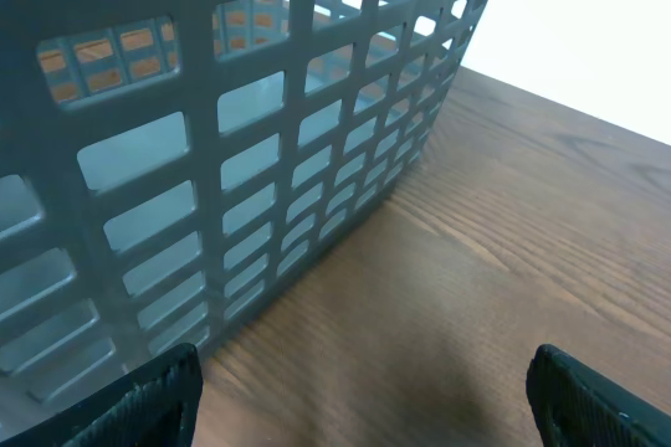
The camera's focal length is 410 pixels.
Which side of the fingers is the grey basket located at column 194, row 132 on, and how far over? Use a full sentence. Compared with the fingertips, the grey basket located at column 194, row 132 sits off to the side by 1.7 inches left.
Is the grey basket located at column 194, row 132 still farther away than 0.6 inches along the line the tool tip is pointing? yes
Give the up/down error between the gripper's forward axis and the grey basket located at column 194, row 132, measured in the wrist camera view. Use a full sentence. In the wrist view, the vertical jog that puts the tool tip in line with the grey basket located at column 194, row 132 is 1.8 inches up.
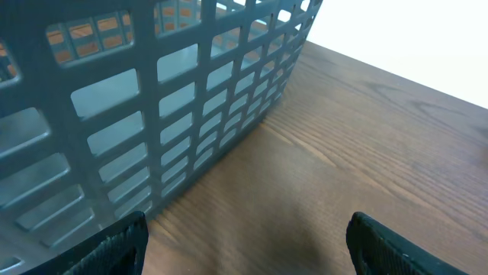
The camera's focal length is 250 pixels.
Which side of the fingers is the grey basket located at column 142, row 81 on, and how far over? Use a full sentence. Compared with the fingertips, the grey basket located at column 142, row 81 sits off to the side by 1.7 inches left.
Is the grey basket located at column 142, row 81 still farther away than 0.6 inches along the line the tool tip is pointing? yes
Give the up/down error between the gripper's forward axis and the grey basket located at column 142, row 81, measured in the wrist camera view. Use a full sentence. In the wrist view, the vertical jog that puts the tool tip in line with the grey basket located at column 142, row 81 is 1.8 inches up.
